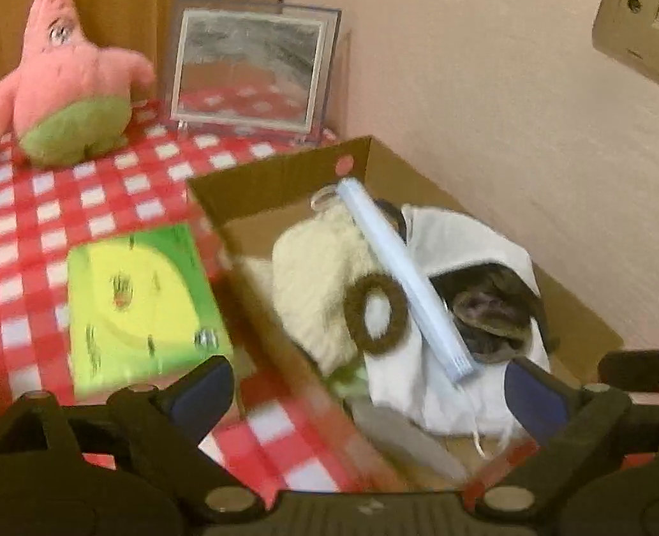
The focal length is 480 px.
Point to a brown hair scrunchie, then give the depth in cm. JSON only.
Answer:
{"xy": [377, 313], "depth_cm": 31.5}

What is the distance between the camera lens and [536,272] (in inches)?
14.80

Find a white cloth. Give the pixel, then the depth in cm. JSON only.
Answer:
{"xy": [460, 240], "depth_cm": 37.2}

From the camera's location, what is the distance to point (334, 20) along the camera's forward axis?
53.4 centimetres

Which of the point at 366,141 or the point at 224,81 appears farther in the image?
the point at 224,81

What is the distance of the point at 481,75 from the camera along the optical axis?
412 millimetres

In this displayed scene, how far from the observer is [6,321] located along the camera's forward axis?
1.161ft

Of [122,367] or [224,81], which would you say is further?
[224,81]

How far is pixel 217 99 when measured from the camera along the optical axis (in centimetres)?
58.4

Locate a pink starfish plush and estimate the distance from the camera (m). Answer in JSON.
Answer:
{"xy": [64, 80], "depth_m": 0.457}

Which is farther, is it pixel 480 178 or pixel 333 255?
pixel 480 178

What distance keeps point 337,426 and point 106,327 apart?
0.152 metres

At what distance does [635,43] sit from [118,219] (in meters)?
0.501

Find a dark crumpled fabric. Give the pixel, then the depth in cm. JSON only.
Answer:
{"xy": [488, 313], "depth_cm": 32.0}

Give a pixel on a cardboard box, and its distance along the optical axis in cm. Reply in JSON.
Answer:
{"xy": [281, 176], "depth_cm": 47.9}

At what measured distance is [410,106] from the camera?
0.512 metres

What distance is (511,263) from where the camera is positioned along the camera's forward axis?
0.328 meters

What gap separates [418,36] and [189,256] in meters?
0.341

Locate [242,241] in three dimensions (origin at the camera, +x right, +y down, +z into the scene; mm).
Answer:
(-85, -25, 458)

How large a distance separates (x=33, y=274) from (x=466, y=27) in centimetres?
48.1

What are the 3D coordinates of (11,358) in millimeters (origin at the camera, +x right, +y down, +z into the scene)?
(-267, 77, 329)

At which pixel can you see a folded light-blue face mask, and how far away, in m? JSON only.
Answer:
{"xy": [409, 284], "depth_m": 0.323}

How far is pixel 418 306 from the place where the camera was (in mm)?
317
